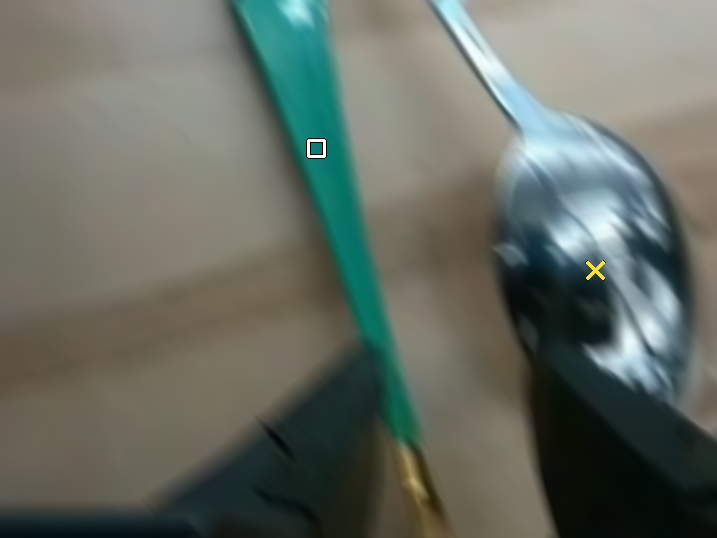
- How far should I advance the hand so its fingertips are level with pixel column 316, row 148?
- 27 millimetres
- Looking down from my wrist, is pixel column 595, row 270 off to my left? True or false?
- false
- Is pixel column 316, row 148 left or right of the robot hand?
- left
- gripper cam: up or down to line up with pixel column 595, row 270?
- up
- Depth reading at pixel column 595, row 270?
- 114 millimetres
